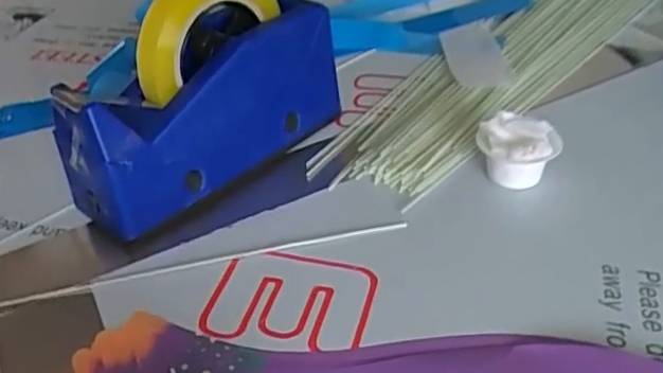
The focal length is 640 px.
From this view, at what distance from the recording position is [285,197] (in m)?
0.445

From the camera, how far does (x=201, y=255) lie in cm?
40.1

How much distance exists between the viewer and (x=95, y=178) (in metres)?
0.397

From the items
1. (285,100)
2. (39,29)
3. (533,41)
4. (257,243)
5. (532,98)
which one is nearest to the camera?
(257,243)

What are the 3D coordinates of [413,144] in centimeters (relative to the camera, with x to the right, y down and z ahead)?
(5.9, -3.0, 46.5)

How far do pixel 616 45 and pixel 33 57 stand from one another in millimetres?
576

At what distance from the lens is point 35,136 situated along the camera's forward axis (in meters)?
0.535

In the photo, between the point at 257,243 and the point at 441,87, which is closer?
the point at 257,243

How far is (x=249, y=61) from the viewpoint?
16.76 inches

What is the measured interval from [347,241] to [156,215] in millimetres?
128

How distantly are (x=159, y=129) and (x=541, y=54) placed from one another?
1.157ft

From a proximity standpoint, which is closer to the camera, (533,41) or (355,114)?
(355,114)

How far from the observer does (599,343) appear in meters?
0.330

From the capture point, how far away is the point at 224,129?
430 millimetres

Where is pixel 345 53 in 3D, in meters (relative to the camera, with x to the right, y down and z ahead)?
(0.014, -0.128, 0.619)

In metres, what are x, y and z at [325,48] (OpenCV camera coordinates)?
(-0.004, -0.101, 0.472)

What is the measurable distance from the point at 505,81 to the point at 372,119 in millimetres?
118

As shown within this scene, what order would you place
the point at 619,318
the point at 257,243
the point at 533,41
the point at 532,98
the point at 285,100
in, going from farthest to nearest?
1. the point at 533,41
2. the point at 532,98
3. the point at 285,100
4. the point at 257,243
5. the point at 619,318

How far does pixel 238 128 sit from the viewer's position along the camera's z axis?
0.442m

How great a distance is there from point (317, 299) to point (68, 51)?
45.9 centimetres

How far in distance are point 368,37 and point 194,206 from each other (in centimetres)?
29.1

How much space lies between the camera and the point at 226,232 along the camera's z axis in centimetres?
41.9

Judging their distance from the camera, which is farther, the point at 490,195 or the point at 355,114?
the point at 355,114
